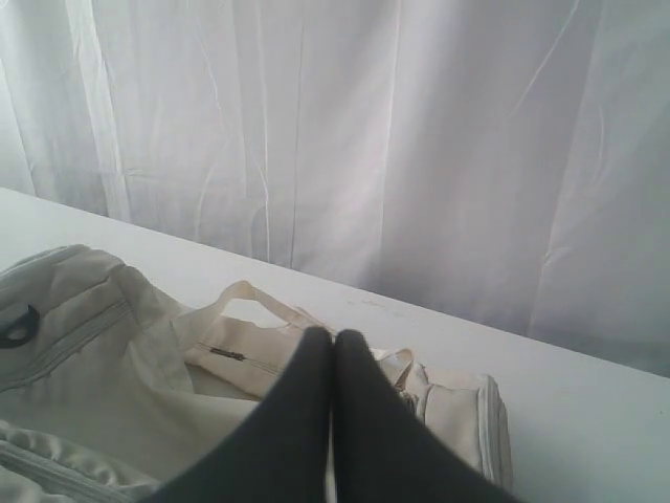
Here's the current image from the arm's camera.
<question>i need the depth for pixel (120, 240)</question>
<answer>I'd estimate 0.934 m.</answer>
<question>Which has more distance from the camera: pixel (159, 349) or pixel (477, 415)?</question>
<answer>Farther: pixel (159, 349)</answer>
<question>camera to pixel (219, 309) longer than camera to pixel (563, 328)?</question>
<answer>no</answer>
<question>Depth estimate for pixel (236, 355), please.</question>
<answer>Pixel (236, 355) sits about 0.577 m away.</answer>
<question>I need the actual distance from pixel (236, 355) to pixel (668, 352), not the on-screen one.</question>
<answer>It comes to 0.561 m.</answer>
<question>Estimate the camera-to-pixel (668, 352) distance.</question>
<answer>Looks like 0.686 m.</answer>
